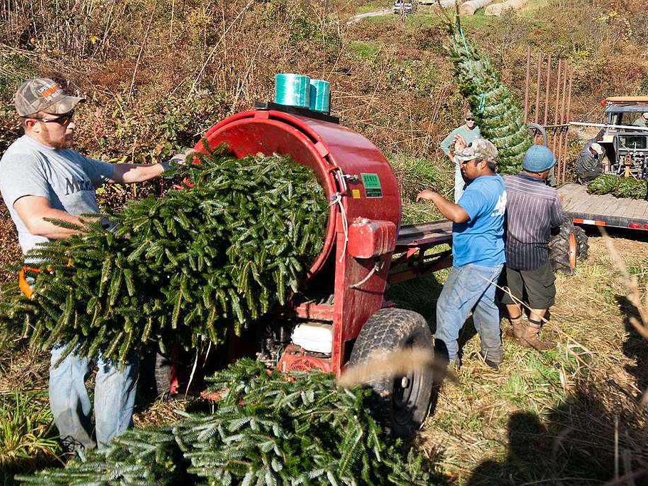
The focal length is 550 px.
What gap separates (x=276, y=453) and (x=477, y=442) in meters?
1.75

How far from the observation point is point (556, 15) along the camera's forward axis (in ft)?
83.9

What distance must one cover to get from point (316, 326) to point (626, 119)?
11.7 meters

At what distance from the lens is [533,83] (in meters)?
17.1

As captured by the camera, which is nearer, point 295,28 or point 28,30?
point 28,30

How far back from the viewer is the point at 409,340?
347 cm

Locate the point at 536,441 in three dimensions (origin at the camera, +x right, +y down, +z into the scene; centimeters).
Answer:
(140, 131, 359)

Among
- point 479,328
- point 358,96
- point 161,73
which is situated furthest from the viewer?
point 358,96

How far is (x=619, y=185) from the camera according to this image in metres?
8.96

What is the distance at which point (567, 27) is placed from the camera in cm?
2410

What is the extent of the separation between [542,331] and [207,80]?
5761mm

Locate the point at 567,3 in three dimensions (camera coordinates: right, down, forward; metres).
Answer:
(13.20, -12.99, 29.34)

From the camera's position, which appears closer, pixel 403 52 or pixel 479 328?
pixel 479 328

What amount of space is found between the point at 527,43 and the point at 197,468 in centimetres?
2391

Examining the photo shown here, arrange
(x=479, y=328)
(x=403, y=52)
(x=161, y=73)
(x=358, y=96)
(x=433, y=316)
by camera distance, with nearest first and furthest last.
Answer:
(x=479, y=328) → (x=433, y=316) → (x=161, y=73) → (x=358, y=96) → (x=403, y=52)

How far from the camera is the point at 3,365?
161 inches

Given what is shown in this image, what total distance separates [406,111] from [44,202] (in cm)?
863

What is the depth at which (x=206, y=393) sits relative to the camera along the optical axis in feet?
10.8

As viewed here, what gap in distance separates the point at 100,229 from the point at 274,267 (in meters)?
0.88

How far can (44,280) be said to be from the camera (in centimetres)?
230

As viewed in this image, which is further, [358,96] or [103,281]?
[358,96]

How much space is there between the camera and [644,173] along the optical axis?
1014 cm

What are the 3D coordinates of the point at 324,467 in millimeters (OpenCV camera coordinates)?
(1, 975, 2382)
